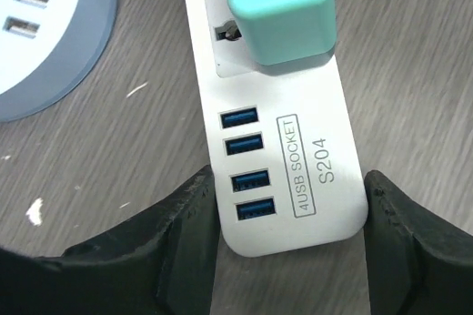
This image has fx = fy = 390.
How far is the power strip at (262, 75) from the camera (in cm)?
13.5
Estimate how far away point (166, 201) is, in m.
0.107
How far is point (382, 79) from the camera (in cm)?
16.6
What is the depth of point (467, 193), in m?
0.157
